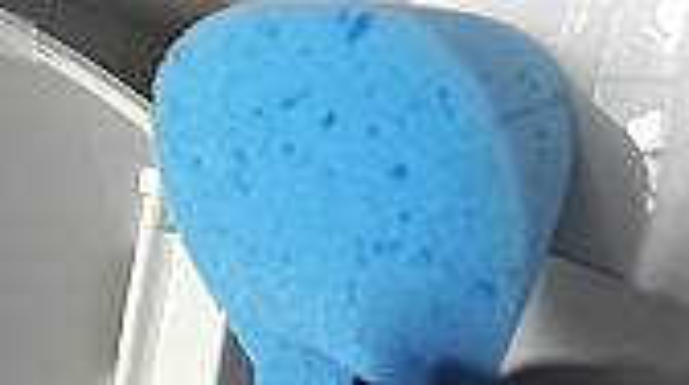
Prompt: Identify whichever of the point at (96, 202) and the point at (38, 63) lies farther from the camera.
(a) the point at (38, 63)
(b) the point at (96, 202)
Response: b

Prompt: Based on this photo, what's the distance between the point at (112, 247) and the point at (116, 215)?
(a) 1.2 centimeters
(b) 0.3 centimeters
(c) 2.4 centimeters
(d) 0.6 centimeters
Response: c

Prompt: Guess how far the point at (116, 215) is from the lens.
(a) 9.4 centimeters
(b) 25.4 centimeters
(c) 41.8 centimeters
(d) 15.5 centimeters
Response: b

